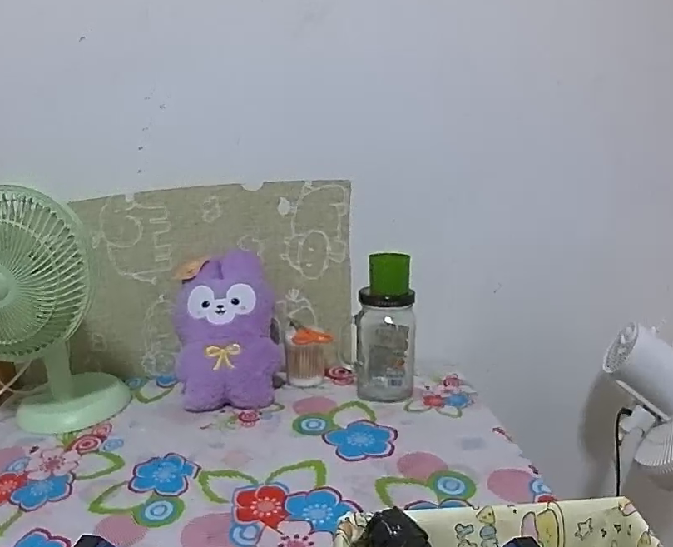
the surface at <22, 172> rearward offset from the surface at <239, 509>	26 cm
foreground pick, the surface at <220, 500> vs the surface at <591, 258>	the surface at <220, 500>
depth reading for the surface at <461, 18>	71 cm
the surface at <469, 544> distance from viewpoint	27 cm
